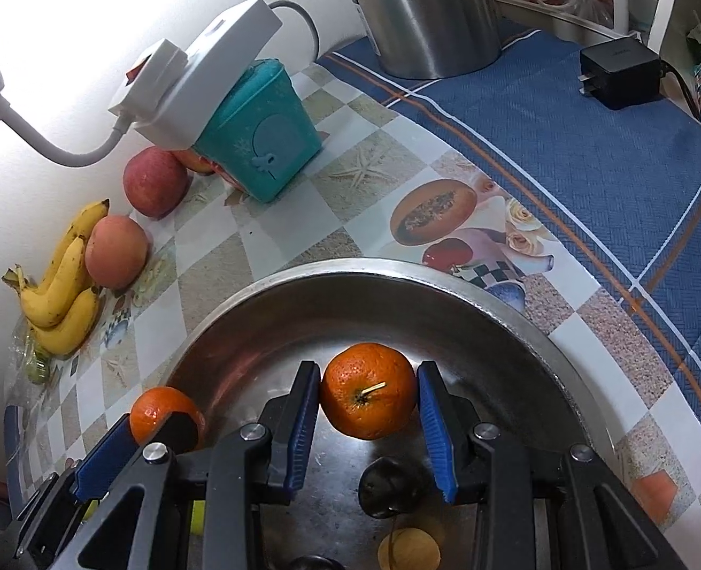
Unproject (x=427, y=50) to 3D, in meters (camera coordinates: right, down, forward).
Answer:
(0.063, -0.200, 0.222)

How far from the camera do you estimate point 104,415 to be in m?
0.221

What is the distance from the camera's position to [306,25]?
0.297m

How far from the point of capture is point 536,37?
225 mm

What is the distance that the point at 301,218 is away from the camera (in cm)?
21.9

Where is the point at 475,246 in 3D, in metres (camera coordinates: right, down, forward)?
(0.064, -0.020, 0.160)

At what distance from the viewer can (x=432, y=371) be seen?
11.0 centimetres

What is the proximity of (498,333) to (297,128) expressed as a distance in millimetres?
192

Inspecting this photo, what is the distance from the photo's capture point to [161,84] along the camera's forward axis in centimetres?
13.3

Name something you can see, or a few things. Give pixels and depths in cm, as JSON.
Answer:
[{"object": "steel bowl", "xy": [474, 293], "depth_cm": 11.8}, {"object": "stemmed orange", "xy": [368, 390], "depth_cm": 10.8}]

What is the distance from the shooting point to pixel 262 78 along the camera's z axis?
0.174 m

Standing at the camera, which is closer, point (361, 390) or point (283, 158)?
point (361, 390)

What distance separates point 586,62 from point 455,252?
0.633ft

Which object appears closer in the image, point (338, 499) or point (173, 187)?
point (338, 499)

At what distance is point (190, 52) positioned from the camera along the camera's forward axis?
14.9 centimetres

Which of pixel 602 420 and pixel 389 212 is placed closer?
pixel 602 420

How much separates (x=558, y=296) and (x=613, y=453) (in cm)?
8.0

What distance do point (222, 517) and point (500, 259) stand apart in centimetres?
15.5
